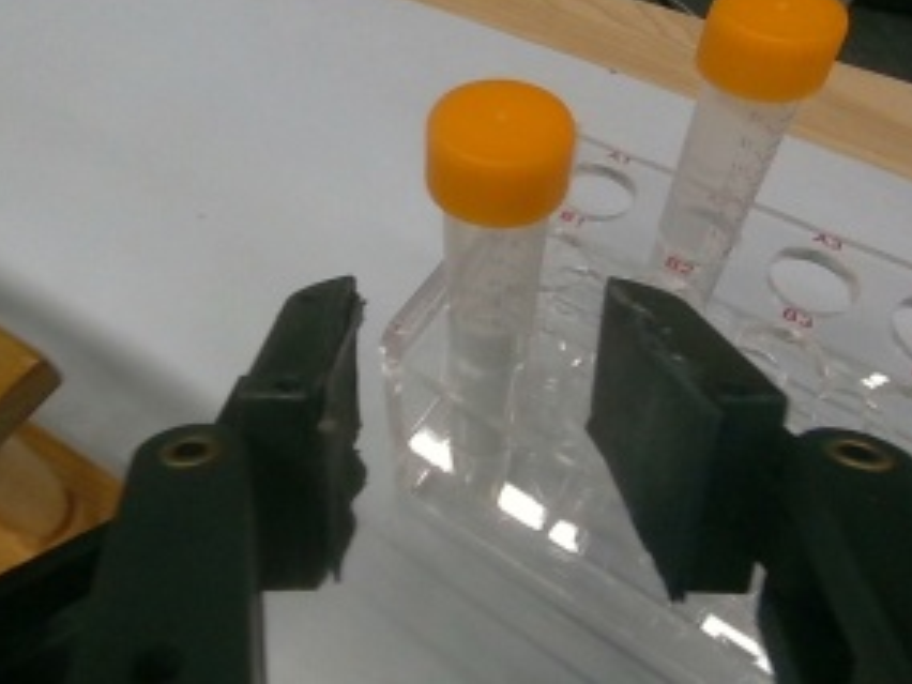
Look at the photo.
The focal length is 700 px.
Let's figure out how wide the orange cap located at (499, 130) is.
Somewhere near 2.0 cm.
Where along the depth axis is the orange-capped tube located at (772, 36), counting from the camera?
It's about 10.8 cm away.
